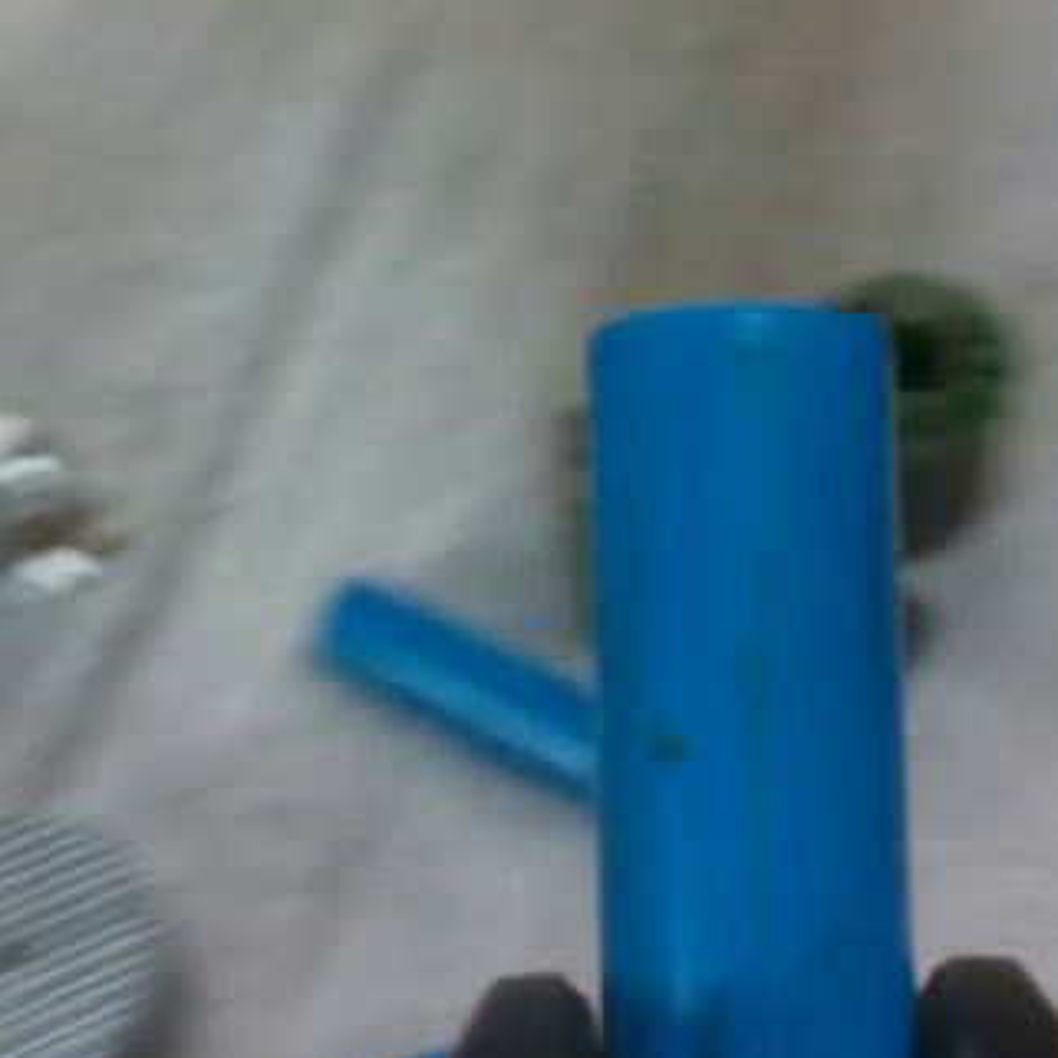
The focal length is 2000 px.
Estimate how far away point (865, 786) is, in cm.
9.4
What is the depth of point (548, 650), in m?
0.373
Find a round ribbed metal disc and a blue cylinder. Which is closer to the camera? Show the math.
Round ribbed metal disc: at (4, 983), depth ≈ 31.0 cm
Blue cylinder: at (756, 964), depth ≈ 9.1 cm
Compare the depths: 9.1 < 31.0
Closer: blue cylinder
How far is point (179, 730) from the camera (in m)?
0.364
